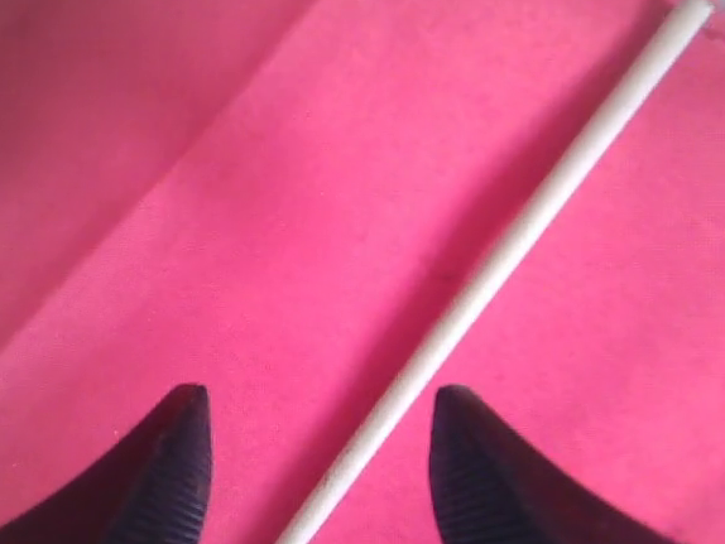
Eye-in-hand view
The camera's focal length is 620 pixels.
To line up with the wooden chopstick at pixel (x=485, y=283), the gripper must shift right.
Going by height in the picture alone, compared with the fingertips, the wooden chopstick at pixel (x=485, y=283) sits higher.
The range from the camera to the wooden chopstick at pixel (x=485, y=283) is 15.7cm.
